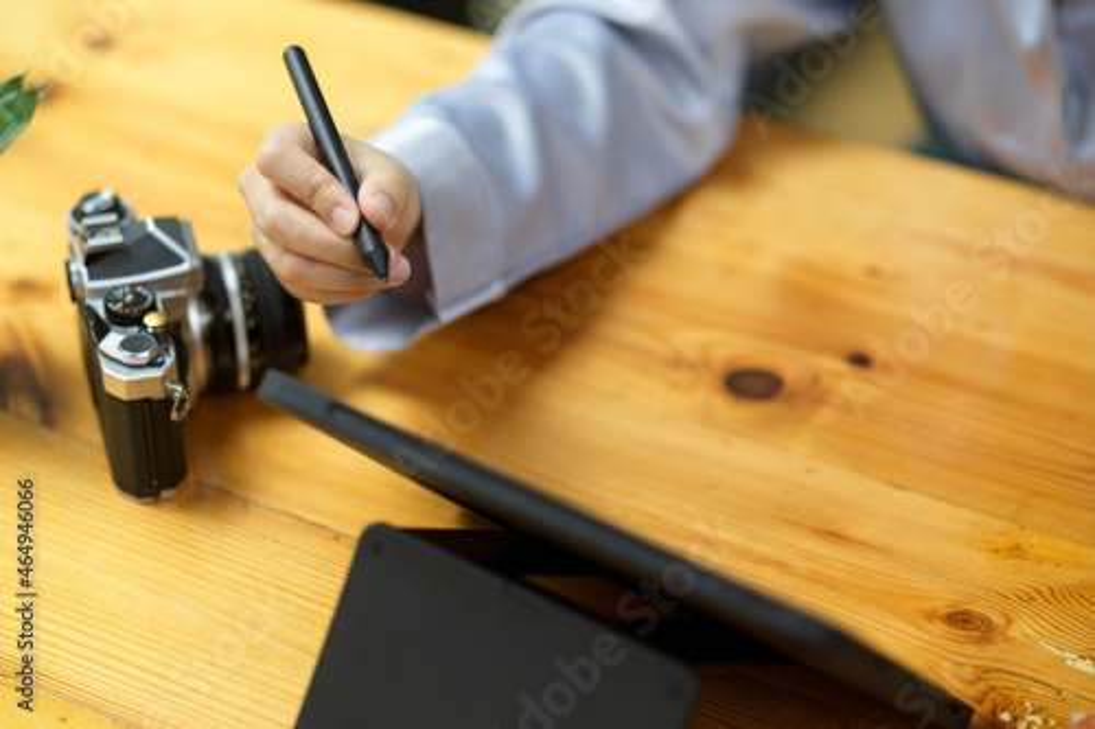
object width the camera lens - 51 mm
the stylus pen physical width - 9 mm
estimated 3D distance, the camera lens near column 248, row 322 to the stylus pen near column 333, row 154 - 79 mm
